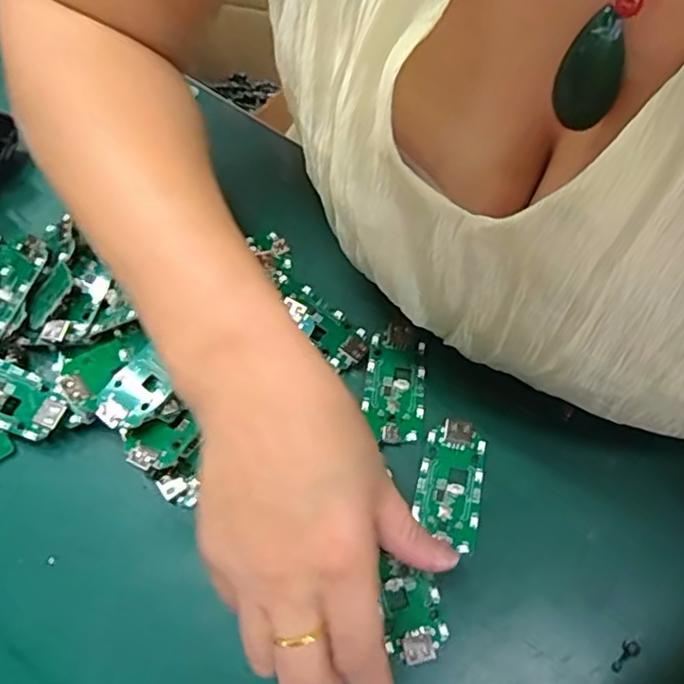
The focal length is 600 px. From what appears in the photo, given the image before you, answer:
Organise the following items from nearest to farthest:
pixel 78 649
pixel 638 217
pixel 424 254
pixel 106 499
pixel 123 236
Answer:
pixel 638 217 < pixel 424 254 < pixel 123 236 < pixel 78 649 < pixel 106 499

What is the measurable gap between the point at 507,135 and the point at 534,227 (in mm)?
41

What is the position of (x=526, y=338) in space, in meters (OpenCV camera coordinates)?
(0.063, -0.001, 0.202)

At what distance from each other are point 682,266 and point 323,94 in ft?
0.41

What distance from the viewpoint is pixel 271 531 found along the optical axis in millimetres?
204

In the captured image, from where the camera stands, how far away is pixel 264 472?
20.7cm

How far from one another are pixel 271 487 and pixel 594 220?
0.13 metres

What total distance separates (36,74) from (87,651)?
245 mm

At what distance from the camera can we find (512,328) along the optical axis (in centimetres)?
20.2

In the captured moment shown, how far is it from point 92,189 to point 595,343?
19.9cm

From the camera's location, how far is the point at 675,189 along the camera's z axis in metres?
0.14

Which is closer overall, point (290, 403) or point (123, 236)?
point (290, 403)

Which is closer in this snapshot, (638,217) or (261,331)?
(638,217)

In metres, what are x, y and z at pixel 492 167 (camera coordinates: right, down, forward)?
(0.049, -0.056, 0.195)

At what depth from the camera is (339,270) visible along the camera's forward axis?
1.107 feet

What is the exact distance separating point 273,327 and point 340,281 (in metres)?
0.12

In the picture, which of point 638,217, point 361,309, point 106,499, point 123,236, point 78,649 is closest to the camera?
point 638,217

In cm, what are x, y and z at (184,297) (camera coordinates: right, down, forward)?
(-5.6, -1.6, 22.5)

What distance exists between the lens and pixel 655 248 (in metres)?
0.15

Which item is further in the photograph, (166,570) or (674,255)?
(166,570)

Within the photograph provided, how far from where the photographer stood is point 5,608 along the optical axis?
277 millimetres

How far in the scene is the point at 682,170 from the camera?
14.0 cm

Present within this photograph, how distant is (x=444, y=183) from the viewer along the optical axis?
201mm
